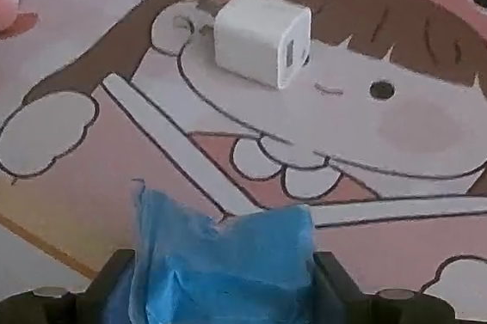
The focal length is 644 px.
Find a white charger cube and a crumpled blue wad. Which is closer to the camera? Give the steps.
White charger cube: at (263, 40), depth ≈ 23.3 cm
Crumpled blue wad: at (220, 269), depth ≈ 13.1 cm
Depths: 13.1 < 23.3
Closer to the camera: crumpled blue wad
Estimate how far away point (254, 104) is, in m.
0.24
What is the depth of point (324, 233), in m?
0.20
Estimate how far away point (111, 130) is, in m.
0.23
